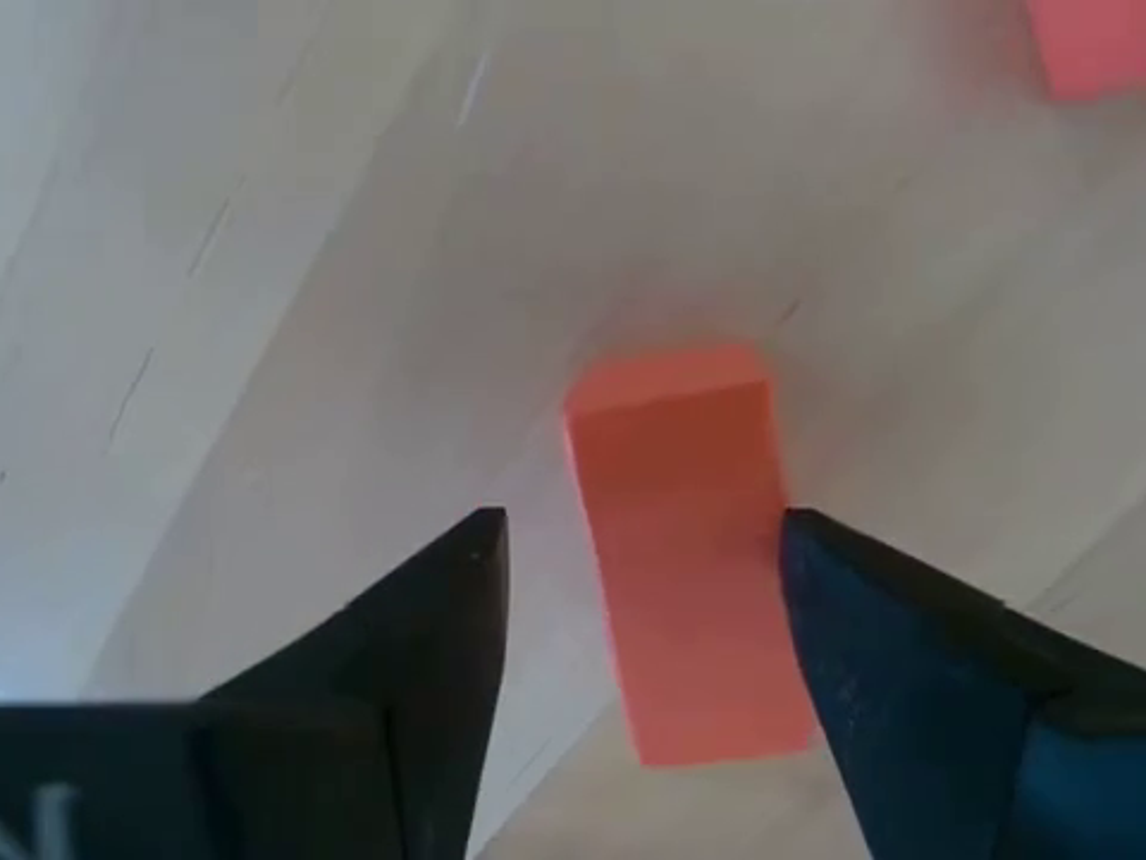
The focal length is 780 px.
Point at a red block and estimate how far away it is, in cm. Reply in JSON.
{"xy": [676, 545], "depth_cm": 11.5}
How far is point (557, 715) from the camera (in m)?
0.16
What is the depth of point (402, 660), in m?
0.07
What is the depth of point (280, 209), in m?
0.14
